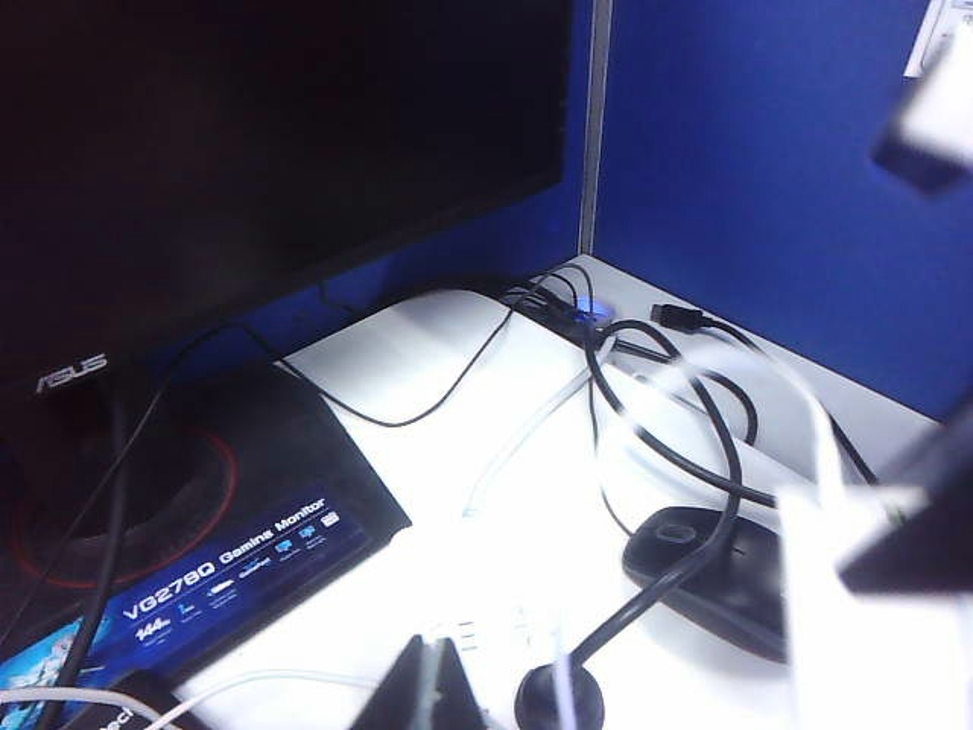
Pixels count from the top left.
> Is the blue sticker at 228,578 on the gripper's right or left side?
Left.
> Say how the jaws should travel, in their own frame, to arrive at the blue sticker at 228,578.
132 millimetres to the left, 188 millimetres down, 193 millimetres forward.
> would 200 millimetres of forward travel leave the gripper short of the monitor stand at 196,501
Yep.
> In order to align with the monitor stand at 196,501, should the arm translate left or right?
Left.
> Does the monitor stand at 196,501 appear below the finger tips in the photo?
Nope.
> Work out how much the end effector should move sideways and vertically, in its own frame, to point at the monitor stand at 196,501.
165 millimetres to the left, 178 millimetres down.
